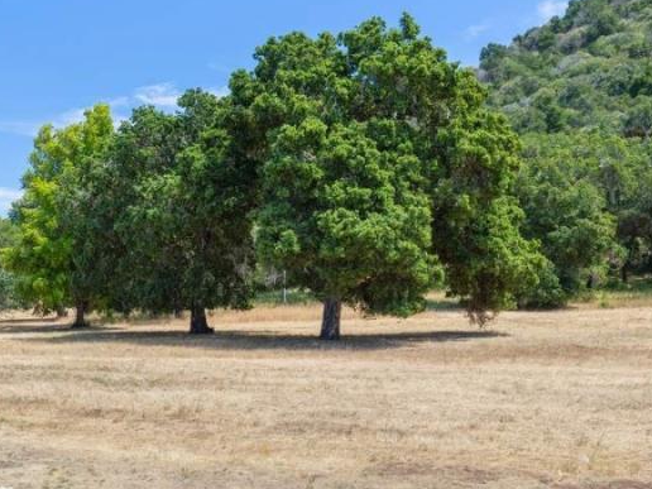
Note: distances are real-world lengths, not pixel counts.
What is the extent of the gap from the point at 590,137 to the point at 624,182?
13.7 m

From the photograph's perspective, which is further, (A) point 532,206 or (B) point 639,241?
(B) point 639,241

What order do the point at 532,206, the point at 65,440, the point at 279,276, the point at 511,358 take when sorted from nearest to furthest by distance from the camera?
the point at 65,440 < the point at 511,358 < the point at 279,276 < the point at 532,206

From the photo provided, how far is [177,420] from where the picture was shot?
43.2 feet

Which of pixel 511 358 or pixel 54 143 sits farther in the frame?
pixel 54 143

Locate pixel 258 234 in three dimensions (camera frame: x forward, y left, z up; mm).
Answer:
(26195, 2241, 279)

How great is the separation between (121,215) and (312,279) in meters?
9.01

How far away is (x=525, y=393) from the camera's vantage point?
16.2 meters

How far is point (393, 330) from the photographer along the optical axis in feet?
107

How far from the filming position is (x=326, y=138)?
26838mm

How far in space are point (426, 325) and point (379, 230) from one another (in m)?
11.4

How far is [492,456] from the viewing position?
35.0 feet

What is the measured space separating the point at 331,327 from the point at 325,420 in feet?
50.9

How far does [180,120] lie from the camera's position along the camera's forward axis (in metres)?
33.5

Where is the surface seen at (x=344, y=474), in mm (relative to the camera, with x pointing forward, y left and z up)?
(9720, -168, -2688)

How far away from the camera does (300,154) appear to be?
26.8 metres

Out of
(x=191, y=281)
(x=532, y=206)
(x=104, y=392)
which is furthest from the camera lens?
(x=532, y=206)

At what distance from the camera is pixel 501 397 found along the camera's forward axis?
51.5 feet

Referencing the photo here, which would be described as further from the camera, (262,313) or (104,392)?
(262,313)

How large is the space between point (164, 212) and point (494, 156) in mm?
11178

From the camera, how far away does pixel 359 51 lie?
29857mm

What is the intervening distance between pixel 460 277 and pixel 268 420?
55.3 ft

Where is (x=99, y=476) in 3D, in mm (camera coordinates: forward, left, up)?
(9253, 2635, -2685)
